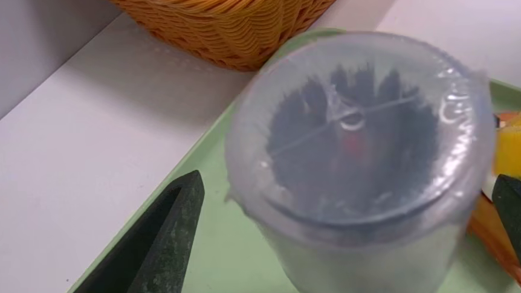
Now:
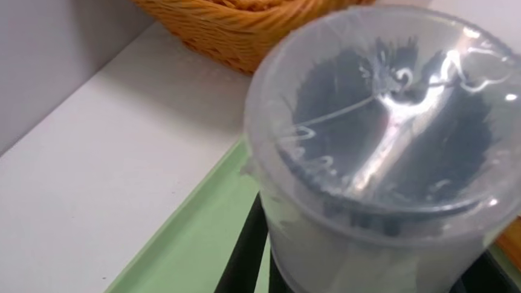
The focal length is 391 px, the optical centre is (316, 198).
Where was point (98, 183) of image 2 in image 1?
[62, 182]
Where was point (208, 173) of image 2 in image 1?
[176, 168]
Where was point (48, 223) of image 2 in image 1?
[9, 224]
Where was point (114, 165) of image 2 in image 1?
[79, 163]
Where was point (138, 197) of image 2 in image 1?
[104, 195]
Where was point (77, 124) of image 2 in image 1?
[40, 121]
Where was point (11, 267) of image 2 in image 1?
out of view
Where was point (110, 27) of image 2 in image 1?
[73, 18]
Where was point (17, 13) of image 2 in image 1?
out of view
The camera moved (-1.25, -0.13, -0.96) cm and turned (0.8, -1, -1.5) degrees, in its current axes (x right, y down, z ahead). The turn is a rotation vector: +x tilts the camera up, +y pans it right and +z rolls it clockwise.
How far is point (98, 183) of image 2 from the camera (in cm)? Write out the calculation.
In image 1: (62, 182)
Lens distortion: small
Without the rotation = (62, 182) rotated by (-0.8, 1, 1.5) degrees = (72, 181)
Shift in x = 72 - 98 = -26 px
Pixels from centre = 72 - 316 = -244 px
Depth = (focal length * move right - pixels from centre * move ahead) / shift = (391 * (-1.25) - (-244) * (-0.96)) / (-26) = (-488.75 - 234.24) / (-26) = -722.99 / (-26) = 27.8 cm
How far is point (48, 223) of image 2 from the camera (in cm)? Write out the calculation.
In image 1: (9, 224)
Lens distortion: small
Without the rotation = (9, 224) rotated by (-0.8, 1, 1.5) degrees = (19, 221)
Shift in x = 19 - 48 = -29 px
Pixels from centre = 19 - 316 = -297 px
Depth = (focal length * move right - pixels from centre * move ahead) / shift = (391 * (-1.25) - (-297) * (-0.96)) / (-29) = (-488.75 - 285.12) / (-29) = -773.87 / (-29) = 26.7 cm
